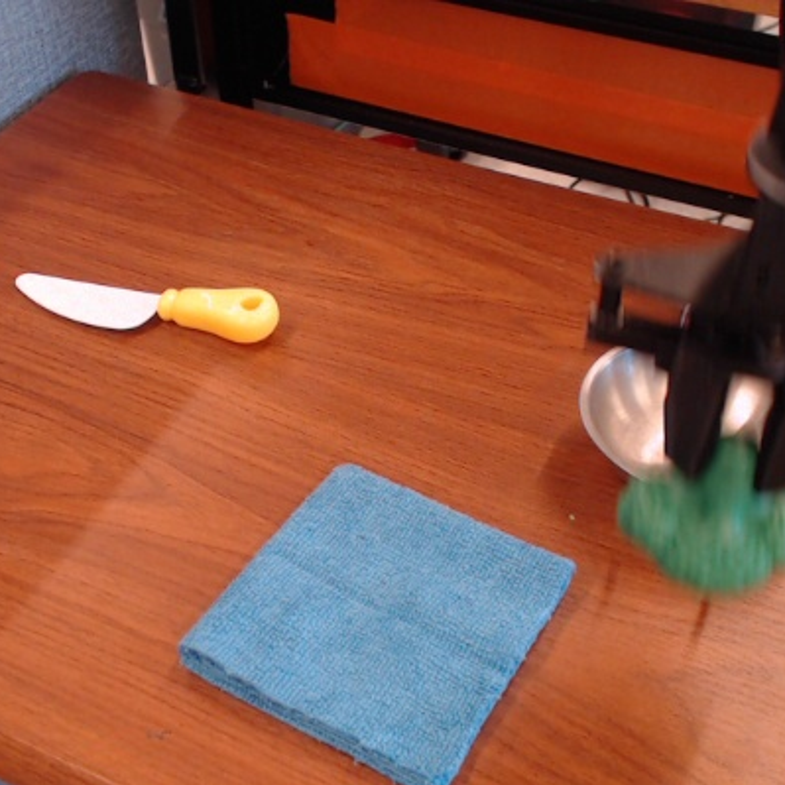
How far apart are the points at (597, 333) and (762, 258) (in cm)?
5.8
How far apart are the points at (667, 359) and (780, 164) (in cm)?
7.3
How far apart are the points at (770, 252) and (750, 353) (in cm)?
4.1
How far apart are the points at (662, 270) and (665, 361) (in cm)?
2.8
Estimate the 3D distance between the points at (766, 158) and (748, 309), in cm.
4.3
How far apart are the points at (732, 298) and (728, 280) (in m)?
0.01
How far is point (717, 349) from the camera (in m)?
0.33
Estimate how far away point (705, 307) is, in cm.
31.8
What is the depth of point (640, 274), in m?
0.33
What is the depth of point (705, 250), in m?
0.33
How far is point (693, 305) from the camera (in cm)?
31.9
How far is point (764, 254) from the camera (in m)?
0.30
